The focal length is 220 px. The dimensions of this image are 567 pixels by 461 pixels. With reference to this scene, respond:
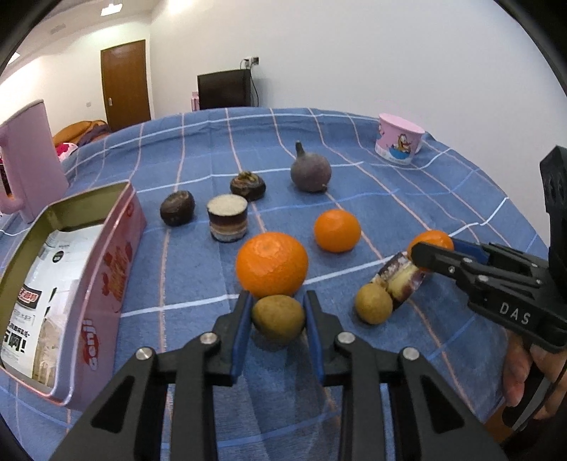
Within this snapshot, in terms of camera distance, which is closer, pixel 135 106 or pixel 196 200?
pixel 196 200

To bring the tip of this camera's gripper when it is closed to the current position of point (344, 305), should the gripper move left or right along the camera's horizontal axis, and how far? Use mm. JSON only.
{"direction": "right", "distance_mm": 47}

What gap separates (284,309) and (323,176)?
0.17m

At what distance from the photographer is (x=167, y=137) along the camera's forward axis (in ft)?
1.10

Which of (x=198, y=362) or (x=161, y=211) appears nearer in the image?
(x=198, y=362)

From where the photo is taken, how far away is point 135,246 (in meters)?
0.17

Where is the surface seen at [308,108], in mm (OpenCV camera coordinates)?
(69, -295, 409)

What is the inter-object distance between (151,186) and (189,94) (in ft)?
8.87

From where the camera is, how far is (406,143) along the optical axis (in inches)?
13.06

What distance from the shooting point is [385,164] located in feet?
1.14

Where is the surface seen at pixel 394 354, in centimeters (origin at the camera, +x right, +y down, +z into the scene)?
(4.7, 4.5, 6.9)

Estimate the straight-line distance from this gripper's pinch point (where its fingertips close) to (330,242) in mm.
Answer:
65

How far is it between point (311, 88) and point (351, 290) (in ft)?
4.54

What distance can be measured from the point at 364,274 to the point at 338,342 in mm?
98

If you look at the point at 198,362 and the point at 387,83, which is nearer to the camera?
the point at 198,362

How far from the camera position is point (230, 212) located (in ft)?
0.55

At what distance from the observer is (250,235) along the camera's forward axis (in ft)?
0.62

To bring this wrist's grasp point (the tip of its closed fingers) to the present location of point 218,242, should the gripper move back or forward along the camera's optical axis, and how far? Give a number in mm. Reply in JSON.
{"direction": "forward", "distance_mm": 50}

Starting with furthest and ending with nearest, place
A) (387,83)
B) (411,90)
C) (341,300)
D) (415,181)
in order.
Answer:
1. (387,83)
2. (411,90)
3. (415,181)
4. (341,300)

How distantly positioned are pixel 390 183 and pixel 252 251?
0.783 ft

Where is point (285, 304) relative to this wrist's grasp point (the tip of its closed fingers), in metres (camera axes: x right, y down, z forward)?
(0.004, -0.004, -0.025)

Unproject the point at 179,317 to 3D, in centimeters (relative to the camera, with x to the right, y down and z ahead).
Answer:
(-6.4, 4.9, 12.6)

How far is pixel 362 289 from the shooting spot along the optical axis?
13.1cm

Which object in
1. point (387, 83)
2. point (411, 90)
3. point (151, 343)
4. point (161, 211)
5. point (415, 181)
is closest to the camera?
point (151, 343)

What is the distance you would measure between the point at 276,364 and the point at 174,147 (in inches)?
15.02

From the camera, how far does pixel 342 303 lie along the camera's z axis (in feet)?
0.47

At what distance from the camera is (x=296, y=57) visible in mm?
1018
